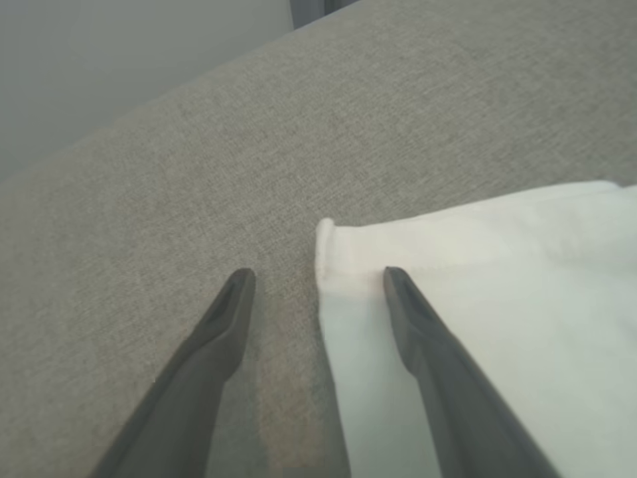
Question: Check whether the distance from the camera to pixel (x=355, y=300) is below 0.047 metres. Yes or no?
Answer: no

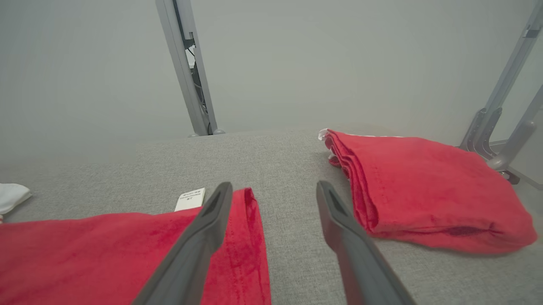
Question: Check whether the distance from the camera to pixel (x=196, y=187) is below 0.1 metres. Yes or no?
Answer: no

